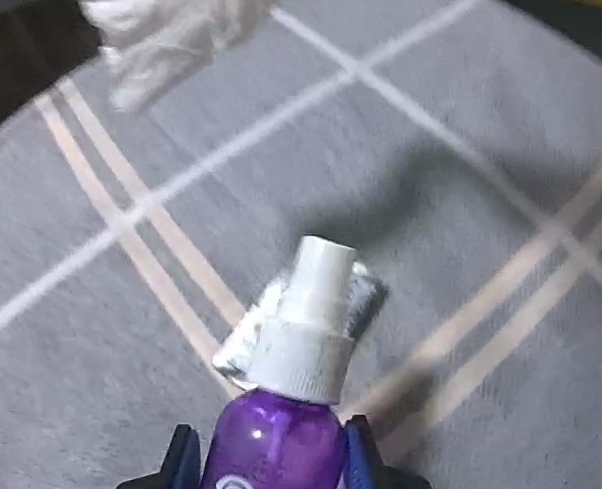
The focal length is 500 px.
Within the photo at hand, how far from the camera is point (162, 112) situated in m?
0.23

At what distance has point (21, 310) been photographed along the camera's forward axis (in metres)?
0.18

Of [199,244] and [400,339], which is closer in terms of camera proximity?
[400,339]

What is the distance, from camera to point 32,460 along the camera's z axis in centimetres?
14.6

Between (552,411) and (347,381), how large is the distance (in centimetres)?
7.1

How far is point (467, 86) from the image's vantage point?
0.22m

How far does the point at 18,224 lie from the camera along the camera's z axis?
199mm

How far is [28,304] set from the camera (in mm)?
179

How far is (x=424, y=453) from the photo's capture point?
0.14 meters

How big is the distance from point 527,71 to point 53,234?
0.23 metres

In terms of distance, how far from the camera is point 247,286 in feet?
0.58

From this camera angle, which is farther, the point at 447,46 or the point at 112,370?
the point at 447,46

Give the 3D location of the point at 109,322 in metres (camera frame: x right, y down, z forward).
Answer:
(-0.070, 0.028, 0.174)

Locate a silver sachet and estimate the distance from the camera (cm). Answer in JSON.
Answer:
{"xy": [368, 297], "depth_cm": 16.8}

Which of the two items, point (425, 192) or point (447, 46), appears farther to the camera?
point (447, 46)

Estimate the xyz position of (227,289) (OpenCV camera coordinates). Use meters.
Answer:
(-0.026, 0.016, 0.178)

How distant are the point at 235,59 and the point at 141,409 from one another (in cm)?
17.3

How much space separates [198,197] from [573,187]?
156 millimetres
